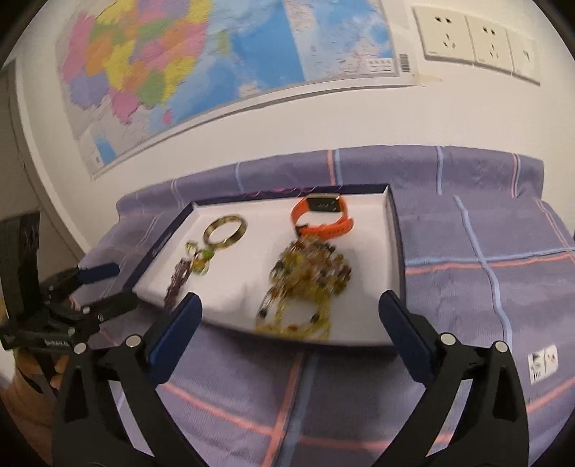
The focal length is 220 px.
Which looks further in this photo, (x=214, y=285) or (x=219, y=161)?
(x=219, y=161)

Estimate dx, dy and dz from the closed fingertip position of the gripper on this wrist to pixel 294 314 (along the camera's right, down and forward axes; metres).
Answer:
(0.003, 0.034, 0.048)

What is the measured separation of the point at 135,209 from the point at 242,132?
1.325 feet

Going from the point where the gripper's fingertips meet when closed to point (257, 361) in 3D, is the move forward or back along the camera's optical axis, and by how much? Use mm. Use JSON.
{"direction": "forward", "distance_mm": 22}

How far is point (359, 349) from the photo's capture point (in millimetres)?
119

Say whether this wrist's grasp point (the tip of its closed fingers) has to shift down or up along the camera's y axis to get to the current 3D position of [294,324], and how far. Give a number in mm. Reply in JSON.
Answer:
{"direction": "down", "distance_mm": 39}

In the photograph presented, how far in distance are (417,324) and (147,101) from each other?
1.721 feet

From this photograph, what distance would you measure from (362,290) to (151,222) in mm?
407

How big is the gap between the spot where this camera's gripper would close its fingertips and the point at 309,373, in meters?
0.068

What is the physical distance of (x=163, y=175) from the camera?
17.76 inches

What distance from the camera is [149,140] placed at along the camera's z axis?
392mm

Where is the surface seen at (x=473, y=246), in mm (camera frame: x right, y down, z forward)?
(190, 15, 169)

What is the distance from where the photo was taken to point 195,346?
172 millimetres

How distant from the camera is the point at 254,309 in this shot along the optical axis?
0.629 feet

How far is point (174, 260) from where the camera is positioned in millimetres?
278

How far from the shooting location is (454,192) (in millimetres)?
269

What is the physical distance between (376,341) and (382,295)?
0.196 ft

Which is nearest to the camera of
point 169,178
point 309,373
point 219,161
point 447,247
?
point 309,373

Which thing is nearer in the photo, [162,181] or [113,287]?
[113,287]

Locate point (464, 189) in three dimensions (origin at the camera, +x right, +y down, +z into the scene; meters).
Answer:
(0.276, -0.066, 0.263)

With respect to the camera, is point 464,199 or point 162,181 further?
point 162,181

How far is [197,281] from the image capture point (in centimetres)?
23.6

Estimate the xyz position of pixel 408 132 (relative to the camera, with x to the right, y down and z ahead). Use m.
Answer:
(0.178, -0.148, 0.273)

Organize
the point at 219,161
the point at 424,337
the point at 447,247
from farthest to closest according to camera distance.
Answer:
the point at 219,161 > the point at 447,247 > the point at 424,337

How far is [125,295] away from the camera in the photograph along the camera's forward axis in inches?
5.36

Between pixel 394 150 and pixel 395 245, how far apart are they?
0.175 metres

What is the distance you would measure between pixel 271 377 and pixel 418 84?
1.251 feet
